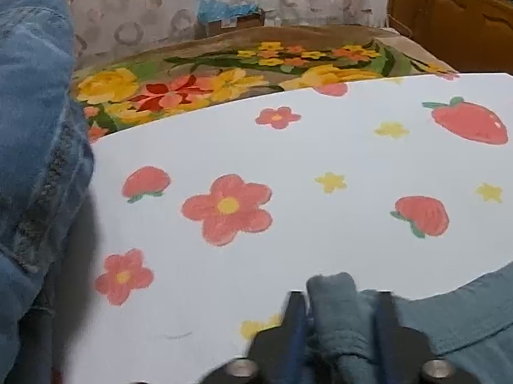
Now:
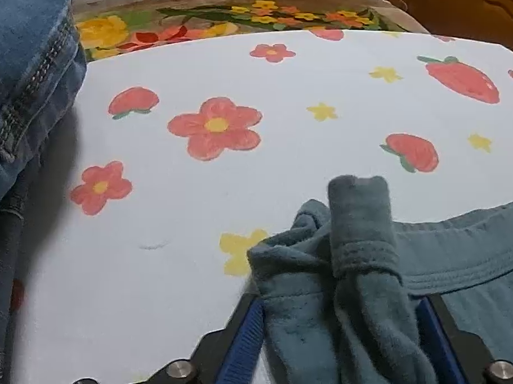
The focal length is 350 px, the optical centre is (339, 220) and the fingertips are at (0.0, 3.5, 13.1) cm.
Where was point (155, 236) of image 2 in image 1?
[179, 326]
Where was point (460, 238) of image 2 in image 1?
[462, 298]
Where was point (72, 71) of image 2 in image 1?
[81, 171]
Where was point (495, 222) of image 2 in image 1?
[495, 278]
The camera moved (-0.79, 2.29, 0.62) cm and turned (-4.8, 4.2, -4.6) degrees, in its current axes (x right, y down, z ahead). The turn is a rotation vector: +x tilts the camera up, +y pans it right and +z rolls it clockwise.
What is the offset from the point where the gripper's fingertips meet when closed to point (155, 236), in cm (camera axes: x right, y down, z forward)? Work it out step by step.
Match in image 1: (179, 326)
Lens distortion: too large to triangulate
Estimated depth ≈ 13.0 cm
Right of the camera ≈ -7.6 cm
Down from the camera ≈ 0.7 cm
Offset = (right, down, depth) - fingertips = (-7.6, 0.7, 13.0) - (0.0, 3.5, 13.1) = (-7.6, -2.8, -0.1) cm
Is that point where the fingertips would close? no
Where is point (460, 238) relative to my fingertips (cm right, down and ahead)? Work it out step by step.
Match in image 1: (462, 298)
Lens distortion: too large to triangulate
Estimated depth ≈ 13.9 cm
Right of the camera ≈ 5.1 cm
Down from the camera ≈ 0.7 cm
Offset = (right, down, depth) - fingertips = (5.1, 0.7, 13.9) - (0.0, 3.5, 13.1) = (5.1, -2.8, 0.8) cm
Is that point where the fingertips would close? no
